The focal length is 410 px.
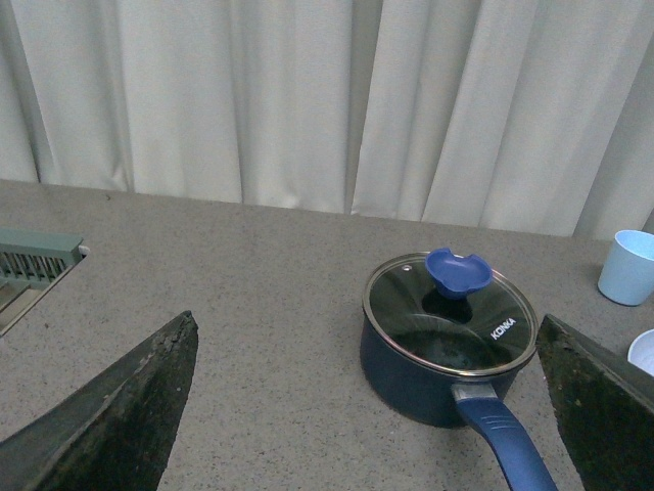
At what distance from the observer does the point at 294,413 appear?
38.8 cm

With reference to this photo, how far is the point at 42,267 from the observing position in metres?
0.603

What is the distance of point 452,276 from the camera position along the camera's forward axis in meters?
0.378

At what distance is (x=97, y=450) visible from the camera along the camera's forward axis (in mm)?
63

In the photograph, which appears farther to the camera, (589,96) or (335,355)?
(589,96)

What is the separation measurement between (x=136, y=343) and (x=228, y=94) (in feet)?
1.297

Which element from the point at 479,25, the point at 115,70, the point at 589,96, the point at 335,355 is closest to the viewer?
the point at 335,355

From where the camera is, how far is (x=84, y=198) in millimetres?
716

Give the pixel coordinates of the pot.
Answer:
(447,353)

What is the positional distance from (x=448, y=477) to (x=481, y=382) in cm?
8.9

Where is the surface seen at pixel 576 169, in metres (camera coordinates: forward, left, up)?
(0.649, -0.402, 0.132)

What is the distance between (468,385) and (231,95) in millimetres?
534

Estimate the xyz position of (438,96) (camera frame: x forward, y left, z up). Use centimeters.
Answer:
(61.1, -16.9, 23.3)

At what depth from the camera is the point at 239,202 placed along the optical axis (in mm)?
736

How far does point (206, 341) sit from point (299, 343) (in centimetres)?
10.5

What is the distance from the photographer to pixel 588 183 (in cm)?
66.8

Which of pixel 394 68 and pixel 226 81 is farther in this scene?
pixel 226 81

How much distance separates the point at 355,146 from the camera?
66.6cm
